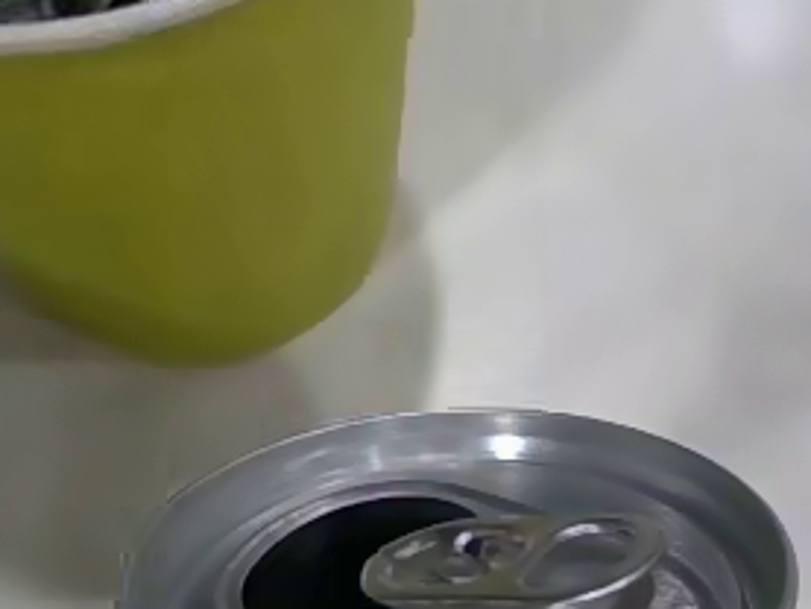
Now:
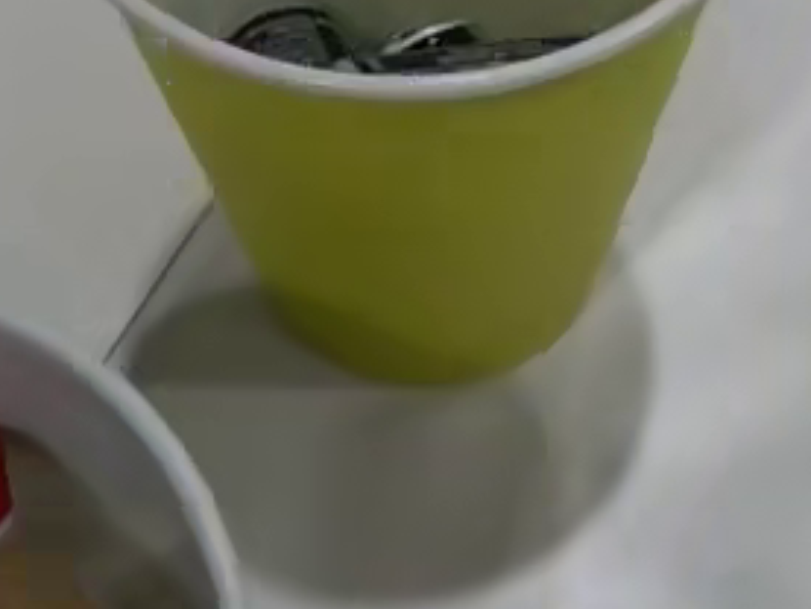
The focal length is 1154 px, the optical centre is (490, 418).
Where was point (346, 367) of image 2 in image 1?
[97, 338]
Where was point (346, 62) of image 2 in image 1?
[57, 0]
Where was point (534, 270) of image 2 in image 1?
[257, 240]
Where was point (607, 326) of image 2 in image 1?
[390, 296]
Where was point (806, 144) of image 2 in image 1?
[625, 99]
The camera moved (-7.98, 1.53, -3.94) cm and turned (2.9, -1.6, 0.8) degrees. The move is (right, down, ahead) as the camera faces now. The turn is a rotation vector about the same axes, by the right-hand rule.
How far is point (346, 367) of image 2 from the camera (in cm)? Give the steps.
Match in image 1: (97, 338)
Lens distortion: small
With the camera's turn undone = (97, 338) rotated by (-2.9, 1.6, -0.8) degrees = (133, 402)
Disparity in x = 133 - 346 = -213 px
Pixels from centre = 133 - 490 = -357 px
Depth = (focal length * move right - pixels from centre * move ahead) / disparity = (1154 * (-7.98) - (-357) * (-3.94)) / (-213) = (-9208.92 - 1406.58) / (-213) = -10615.5 / (-213) = 49.8 cm
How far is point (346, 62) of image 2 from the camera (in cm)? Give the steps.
Match in image 1: (57, 0)
Lens distortion: small
With the camera's turn undone = (57, 0) rotated by (-2.9, 1.6, -0.8) degrees = (95, 74)
Disparity in x = 95 - 346 = -251 px
Pixels from centre = 95 - 490 = -395 px
Depth = (focal length * move right - pixels from centre * move ahead) / disparity = (1154 * (-7.98) - (-395) * (-3.94)) / (-251) = (-9208.92 - 1556.3) / (-251) = -10765.22 / (-251) = 42.9 cm
